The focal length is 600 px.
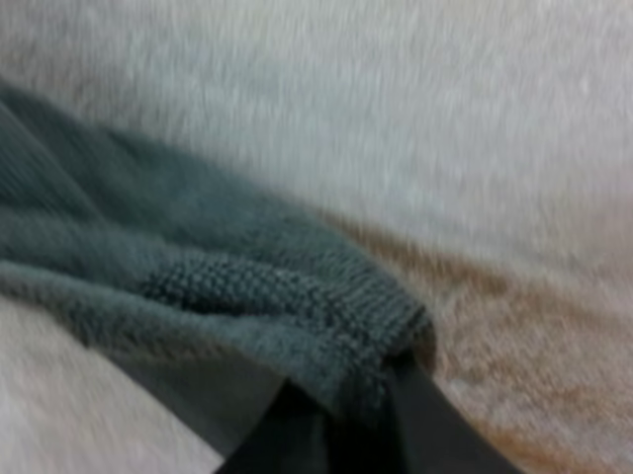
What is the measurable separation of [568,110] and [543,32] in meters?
0.05

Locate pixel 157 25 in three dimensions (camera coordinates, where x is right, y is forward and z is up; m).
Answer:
(-0.098, 0.357, 0.130)

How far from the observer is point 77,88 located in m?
0.35

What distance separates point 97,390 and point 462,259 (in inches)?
8.21

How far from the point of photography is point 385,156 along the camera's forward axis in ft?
1.08

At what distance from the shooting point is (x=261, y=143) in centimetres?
34.3

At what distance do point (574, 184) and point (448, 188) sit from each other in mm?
64

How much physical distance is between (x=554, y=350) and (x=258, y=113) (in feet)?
0.67

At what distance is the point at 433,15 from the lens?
13.27 inches

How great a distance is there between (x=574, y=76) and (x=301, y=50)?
149 mm

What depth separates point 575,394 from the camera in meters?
0.30

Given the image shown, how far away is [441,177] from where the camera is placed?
0.32 m

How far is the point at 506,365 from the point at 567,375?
0.03 metres

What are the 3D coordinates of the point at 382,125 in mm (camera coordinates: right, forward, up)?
(32, 331, 66)

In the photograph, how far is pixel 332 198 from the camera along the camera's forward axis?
0.33m

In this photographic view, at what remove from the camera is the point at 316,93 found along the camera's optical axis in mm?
339

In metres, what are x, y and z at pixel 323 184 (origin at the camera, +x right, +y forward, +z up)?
(0.000, 0.330, 0.034)

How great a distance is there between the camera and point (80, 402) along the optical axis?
330 millimetres
